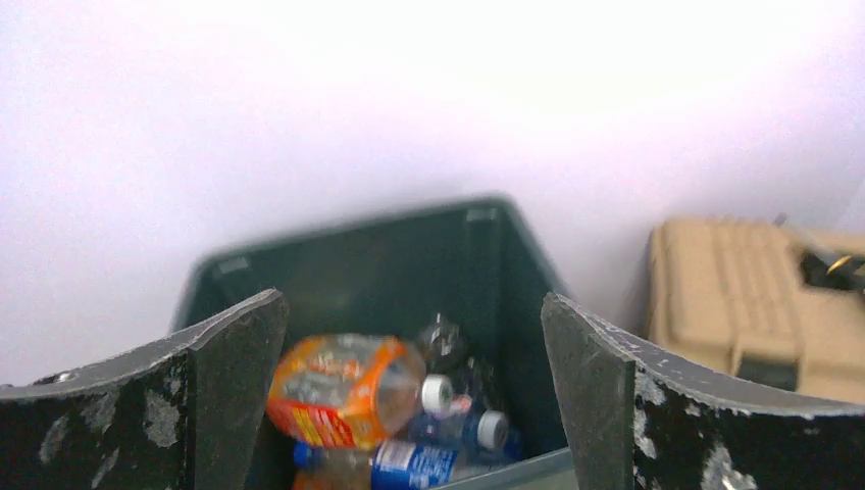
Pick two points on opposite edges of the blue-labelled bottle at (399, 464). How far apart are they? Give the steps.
Real span ≈ 17.2 cm
Opposite edges: (296, 464), (471, 464)
Span in pixels = 471 − 296 = 175 px
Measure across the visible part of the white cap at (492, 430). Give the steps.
Real span ≈ 3.4 cm
Opposite edges: (489, 449), (496, 411)
Span in pixels = √((496 − 489)² + (449 − 411)²) = 39 px
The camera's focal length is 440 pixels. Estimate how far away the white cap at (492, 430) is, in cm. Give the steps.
Depth = focal length × real span / span in pixels = 440 × 3.4 / 39 = 38.4 cm
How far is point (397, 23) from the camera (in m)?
0.37
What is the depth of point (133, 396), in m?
0.07
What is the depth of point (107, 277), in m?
0.44
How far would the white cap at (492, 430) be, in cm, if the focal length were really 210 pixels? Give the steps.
Depth = focal length × real span / span in pixels = 210 × 3.4 / 39 = 18.3 cm
